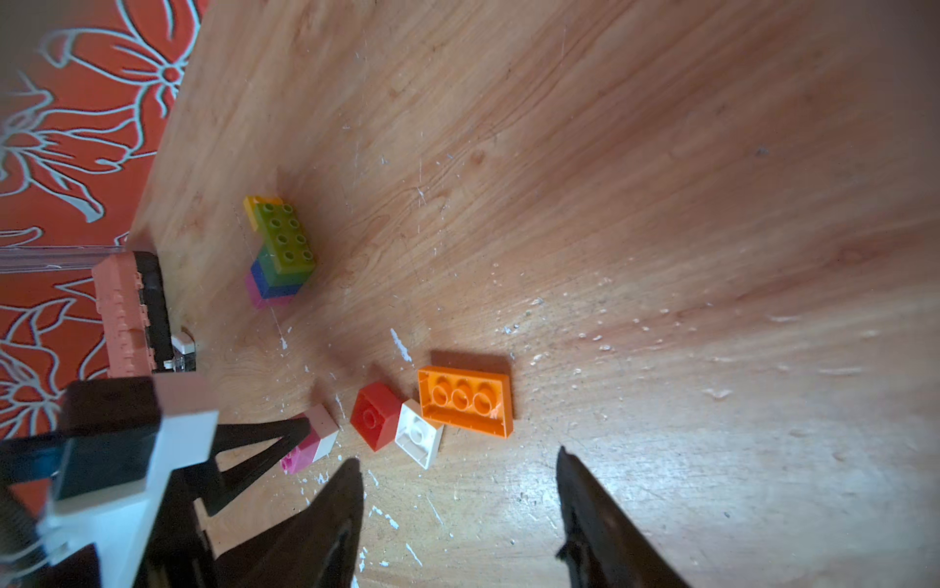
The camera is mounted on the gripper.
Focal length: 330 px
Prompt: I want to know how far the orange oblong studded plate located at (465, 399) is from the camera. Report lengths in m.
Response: approximately 0.207 metres

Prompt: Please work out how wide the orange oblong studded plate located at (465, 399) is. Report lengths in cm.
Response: approximately 3.5 centimetres

